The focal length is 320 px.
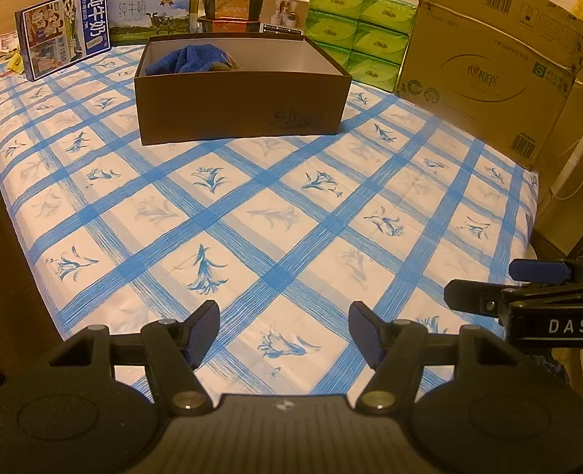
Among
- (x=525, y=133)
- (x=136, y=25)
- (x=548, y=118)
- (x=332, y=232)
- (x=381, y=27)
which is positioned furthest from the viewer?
(x=136, y=25)

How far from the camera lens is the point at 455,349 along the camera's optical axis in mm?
84

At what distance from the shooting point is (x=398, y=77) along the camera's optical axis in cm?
72.1

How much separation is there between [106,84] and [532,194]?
101.2 cm

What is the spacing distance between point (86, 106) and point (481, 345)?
726mm

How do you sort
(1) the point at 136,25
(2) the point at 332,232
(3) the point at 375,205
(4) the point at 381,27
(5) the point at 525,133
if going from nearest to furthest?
(2) the point at 332,232 < (3) the point at 375,205 < (5) the point at 525,133 < (4) the point at 381,27 < (1) the point at 136,25

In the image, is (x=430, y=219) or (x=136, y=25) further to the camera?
(x=136, y=25)

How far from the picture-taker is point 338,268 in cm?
37.0

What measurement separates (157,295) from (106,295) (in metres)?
0.058

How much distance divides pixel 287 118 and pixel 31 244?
431mm

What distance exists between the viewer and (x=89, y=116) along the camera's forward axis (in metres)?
0.507

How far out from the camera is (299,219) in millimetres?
411

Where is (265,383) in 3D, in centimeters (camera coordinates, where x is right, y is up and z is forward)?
(-2.3, -13.3, 27.3)

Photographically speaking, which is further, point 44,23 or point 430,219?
point 44,23

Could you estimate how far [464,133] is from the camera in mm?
667

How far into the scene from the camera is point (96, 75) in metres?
0.637

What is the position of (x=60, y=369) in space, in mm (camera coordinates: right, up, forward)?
(-56, -33, 60)

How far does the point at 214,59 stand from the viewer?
55.9cm

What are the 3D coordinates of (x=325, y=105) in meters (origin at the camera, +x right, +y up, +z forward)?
(0.057, 0.219, 0.508)

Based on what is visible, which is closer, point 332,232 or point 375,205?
point 332,232

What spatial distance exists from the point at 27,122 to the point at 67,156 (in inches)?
8.75

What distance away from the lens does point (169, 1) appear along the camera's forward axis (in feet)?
2.366

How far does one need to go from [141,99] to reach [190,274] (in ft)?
0.895
